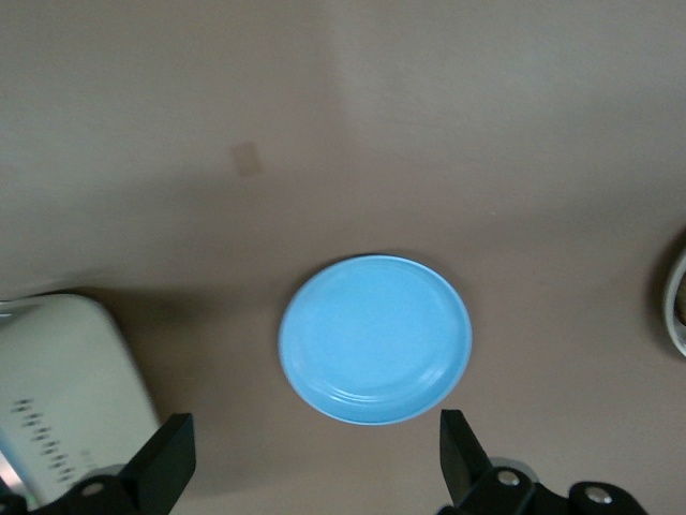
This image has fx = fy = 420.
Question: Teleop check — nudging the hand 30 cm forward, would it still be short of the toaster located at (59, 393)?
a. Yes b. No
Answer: b

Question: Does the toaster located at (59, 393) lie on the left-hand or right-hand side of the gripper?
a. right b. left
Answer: b

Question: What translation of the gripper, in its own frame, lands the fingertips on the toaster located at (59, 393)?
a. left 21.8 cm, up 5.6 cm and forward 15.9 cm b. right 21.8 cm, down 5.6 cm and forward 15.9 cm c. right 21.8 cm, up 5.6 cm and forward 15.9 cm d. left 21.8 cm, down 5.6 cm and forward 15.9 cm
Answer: d

